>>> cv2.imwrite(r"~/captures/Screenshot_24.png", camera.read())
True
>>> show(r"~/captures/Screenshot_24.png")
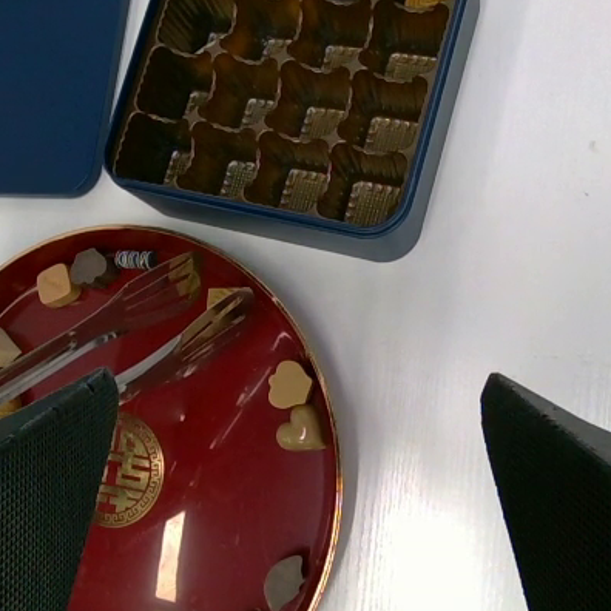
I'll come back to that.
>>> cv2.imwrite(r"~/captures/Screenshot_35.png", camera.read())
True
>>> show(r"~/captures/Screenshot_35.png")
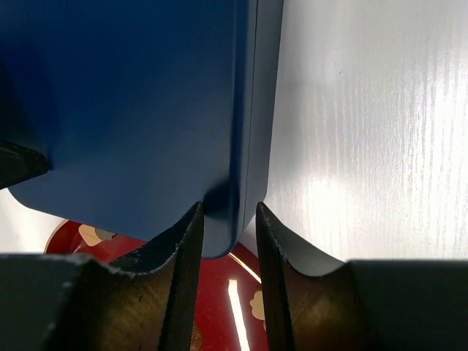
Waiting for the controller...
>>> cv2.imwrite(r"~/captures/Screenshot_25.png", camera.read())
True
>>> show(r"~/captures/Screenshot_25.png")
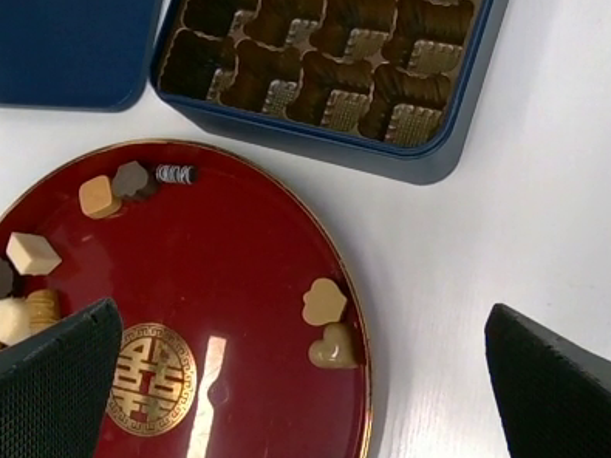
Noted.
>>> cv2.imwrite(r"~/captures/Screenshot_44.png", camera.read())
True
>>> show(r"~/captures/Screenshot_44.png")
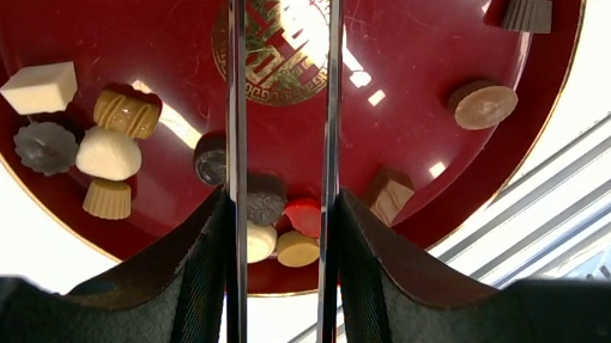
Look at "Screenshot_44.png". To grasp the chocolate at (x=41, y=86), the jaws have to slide left.
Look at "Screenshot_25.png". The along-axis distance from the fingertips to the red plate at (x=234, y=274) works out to 0.15m.
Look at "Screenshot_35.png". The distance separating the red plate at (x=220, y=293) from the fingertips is 0.13m.
